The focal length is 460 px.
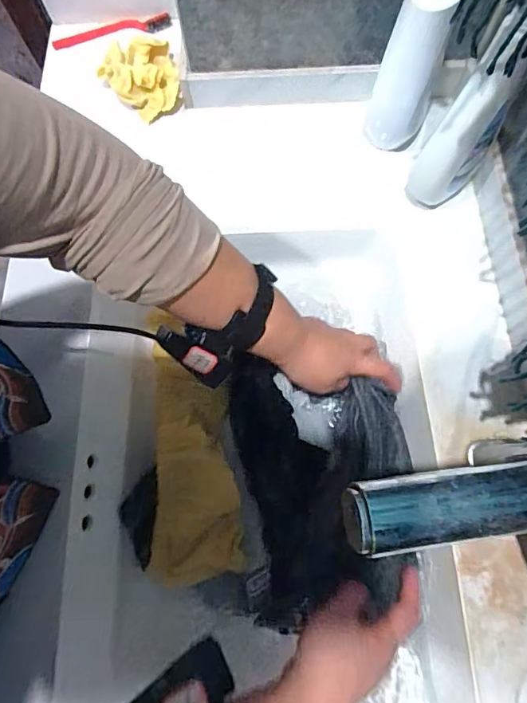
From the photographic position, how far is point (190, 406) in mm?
546

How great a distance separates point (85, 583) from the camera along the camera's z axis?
46.7 cm

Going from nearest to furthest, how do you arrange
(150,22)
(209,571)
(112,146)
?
(112,146) → (209,571) → (150,22)

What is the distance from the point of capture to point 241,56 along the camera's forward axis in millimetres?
500

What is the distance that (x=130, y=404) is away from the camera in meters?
0.537

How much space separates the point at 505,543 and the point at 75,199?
1.491ft

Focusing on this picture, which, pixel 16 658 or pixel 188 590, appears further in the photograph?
pixel 188 590

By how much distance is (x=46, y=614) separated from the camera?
0.436 m

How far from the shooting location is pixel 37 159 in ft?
0.776

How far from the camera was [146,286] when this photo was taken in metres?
0.324

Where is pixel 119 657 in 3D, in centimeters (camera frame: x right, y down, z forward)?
(-14.2, 29.3, 49.9)

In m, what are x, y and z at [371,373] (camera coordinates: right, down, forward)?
(0.110, 0.018, 0.482)

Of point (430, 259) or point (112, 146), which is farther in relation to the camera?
point (430, 259)

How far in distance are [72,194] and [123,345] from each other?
11.12 inches

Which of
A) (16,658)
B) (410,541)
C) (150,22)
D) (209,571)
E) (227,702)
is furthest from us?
(150,22)

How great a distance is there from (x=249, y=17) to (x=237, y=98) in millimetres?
109

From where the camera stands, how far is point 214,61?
1.656 ft

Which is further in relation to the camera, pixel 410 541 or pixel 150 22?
pixel 150 22

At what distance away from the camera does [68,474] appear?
46.0 centimetres

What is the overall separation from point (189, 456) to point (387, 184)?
1.315 feet

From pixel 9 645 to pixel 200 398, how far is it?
0.880 ft

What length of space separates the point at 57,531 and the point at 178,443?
136 millimetres

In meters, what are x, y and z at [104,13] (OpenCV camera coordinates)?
(-0.218, -0.465, 0.574)
